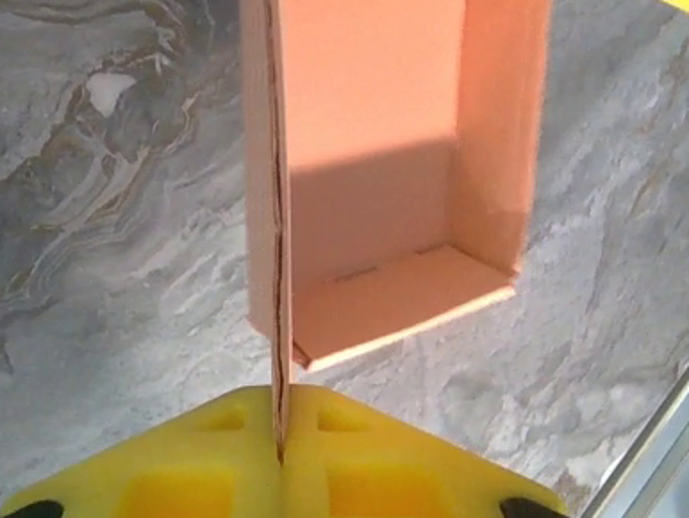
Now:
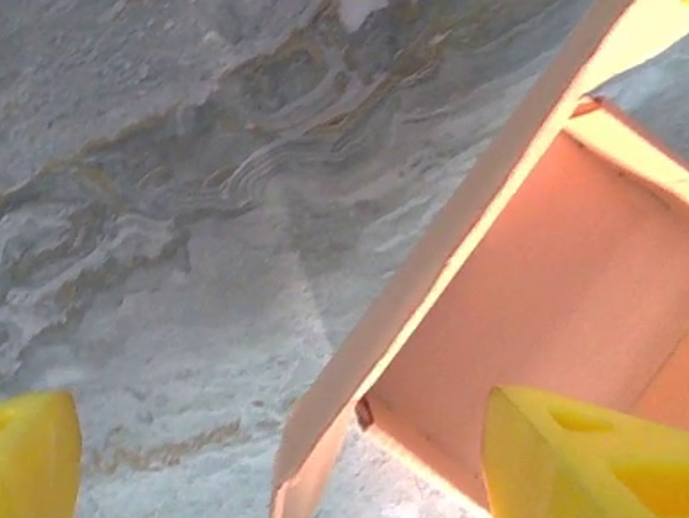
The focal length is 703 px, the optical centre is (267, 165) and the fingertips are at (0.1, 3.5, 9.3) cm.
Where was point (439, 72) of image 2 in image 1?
[197, 133]
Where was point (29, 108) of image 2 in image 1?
out of view
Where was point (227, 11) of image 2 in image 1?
out of view
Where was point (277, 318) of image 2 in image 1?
[102, 395]
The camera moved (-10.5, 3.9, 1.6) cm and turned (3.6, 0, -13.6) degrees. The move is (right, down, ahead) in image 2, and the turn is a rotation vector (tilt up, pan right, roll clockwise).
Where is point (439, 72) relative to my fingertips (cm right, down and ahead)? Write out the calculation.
In image 1: (197, 133)
Lens distortion: small
With the camera's turn undone = (197, 133) rotated by (-3.6, 0, 13.6) degrees = (201, 161)
Parallax in x = 201 - 439 = -238 px
Pixels from centre = 201 - 267 = -66 px
Depth = (focal length · move right - pixels from centre · move ahead) / parallax = (703 · (-10.5) - (-66) · 1.6) / (-238) = (-7381.5 - (-105.6)) / (-238) = -7275.9 / (-238) = 30.6 cm
Right of the camera = (x - centre x) · depth / focal length = (439 - 267) · 30.6 / 703 = 7.5 cm
Down from the camera = (y - centre y) · depth / focal length = (72 - 165) · 30.6 / 703 = -4.0 cm
From the fingertips = (right, down, depth) - fingertips = (7.5, -4.0, 30.6) - (0.1, 3.5, 9.3) = (7.4, -7.5, 21.3) cm
Between the fingers? no
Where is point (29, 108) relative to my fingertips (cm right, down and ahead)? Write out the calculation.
In image 1: out of view, so can't triangulate
Estimated depth ≈ 29.9 cm
Right of the camera = (x - centre x) · depth / focal length = (29 - 267) · 29.9 / 703 = -10.1 cm
Down from the camera = (y - centre y) · depth / focal length = (108 - 165) · 29.9 / 703 = -2.4 cm
From the fingertips = (right, down, depth) - fingertips = (-10.1, -2.4, 29.9) - (0.1, 3.5, 9.3) = (-10.2, -5.9, 20.6) cm
Between the fingers? no
